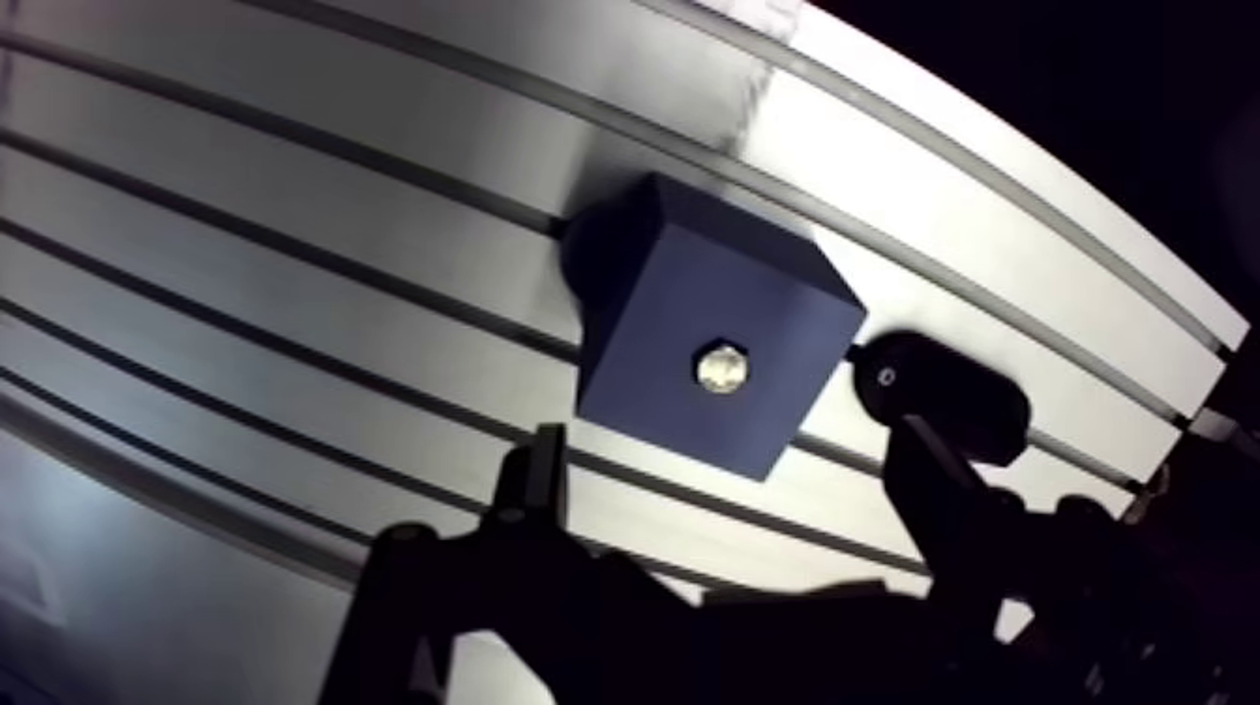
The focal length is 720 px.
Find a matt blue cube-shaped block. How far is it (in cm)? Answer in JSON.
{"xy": [692, 278], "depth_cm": 22.0}
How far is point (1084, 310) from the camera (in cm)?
29.4
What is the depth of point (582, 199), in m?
0.279
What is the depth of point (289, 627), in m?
0.388
